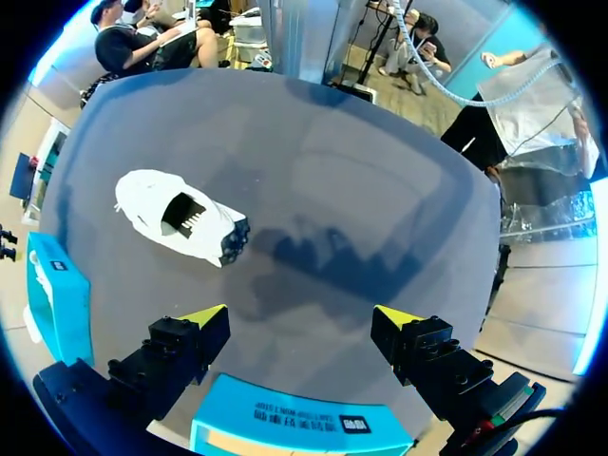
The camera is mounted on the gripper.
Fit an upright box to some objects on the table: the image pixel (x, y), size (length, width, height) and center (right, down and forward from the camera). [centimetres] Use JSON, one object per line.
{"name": "white shoe", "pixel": [169, 212], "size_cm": [24.5, 9.5, 11.1], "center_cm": [-20.1, -2.4, 26.2]}

